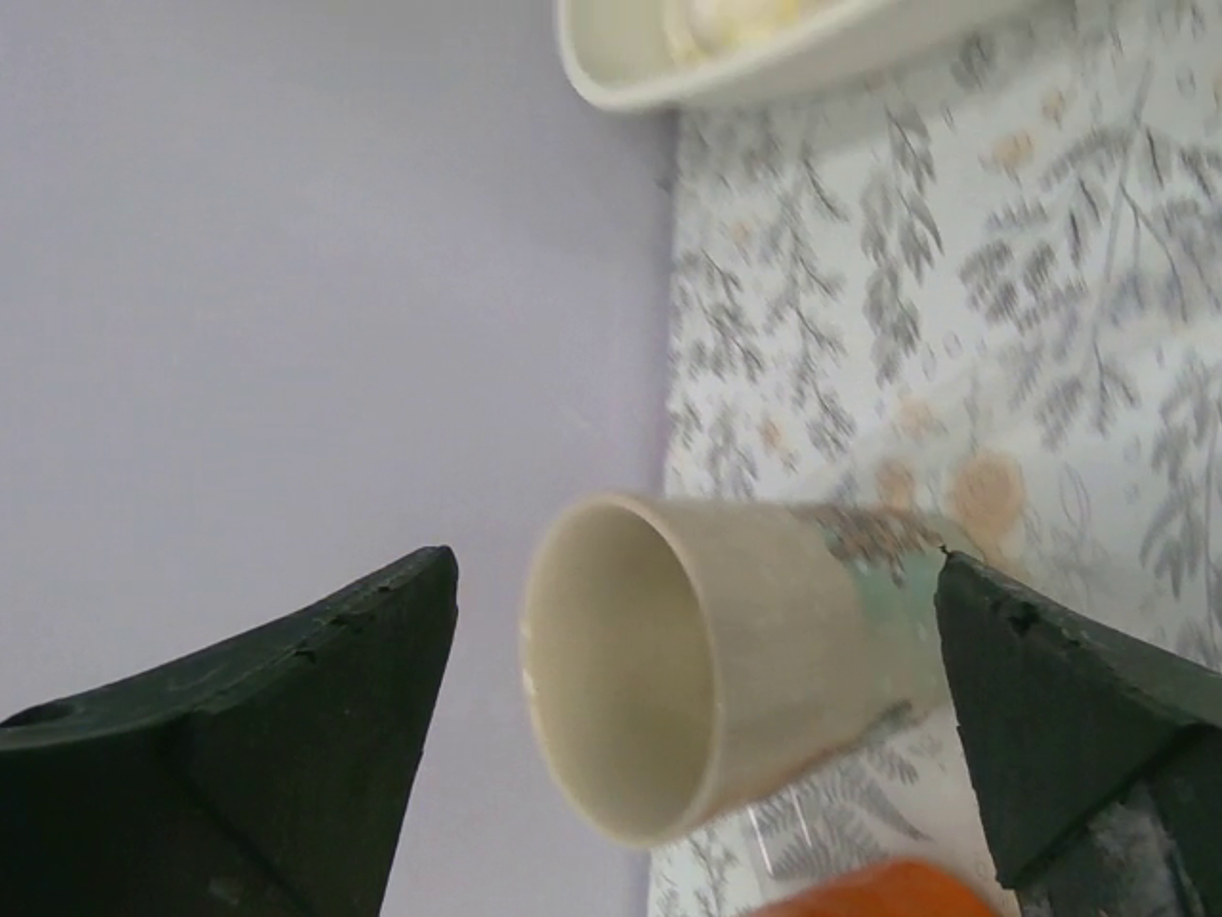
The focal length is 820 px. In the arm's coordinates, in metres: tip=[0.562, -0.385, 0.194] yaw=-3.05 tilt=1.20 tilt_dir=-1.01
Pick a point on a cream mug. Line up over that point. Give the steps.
Cream mug: at (730, 639)
Going straight down, the gripper lands at: (1103, 567)
Error right in the picture ≈ -0.027 m
Error up in the picture ≈ -0.017 m
Picture right, in the arm's axes = (cos(yaw), sin(yaw)) = (cos(-3.05), sin(-3.05)) = (-0.996, -0.091)
Picture up, in the arm's axes = (-sin(yaw), cos(yaw)) = (0.091, -0.996)
Move = error right × picture right + error up × picture up = -0.027 × (-0.996, -0.091) + (-0.017) × (0.091, -0.996) = (0.025, 0.019) m
Goal = tip + move = (0.562, -0.385) + (0.025, 0.019) = (0.587, -0.366) m
Distance to move = √(0.025² + 0.019²) = 0.031 m
Lined up to begin with (within 0.02 m)? 0.031 ≥ 0.02, so no
